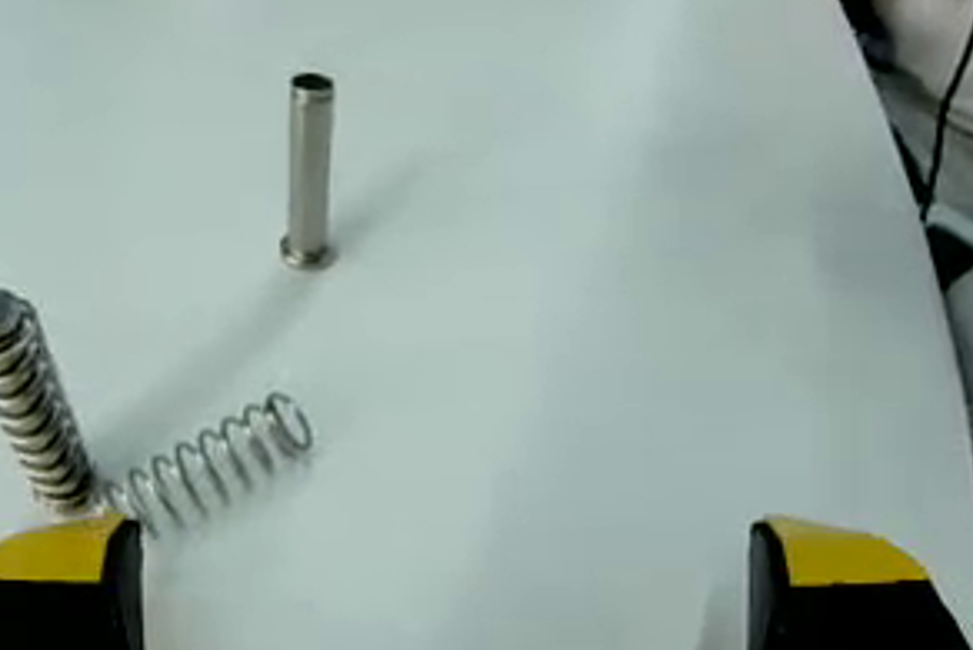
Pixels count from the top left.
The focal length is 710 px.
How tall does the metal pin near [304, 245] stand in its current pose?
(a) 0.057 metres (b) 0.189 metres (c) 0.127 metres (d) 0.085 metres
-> (a)
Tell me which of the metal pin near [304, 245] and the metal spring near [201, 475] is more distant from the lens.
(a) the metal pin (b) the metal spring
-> (a)
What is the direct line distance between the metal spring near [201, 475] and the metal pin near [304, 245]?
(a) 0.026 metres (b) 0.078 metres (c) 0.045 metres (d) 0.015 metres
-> (b)
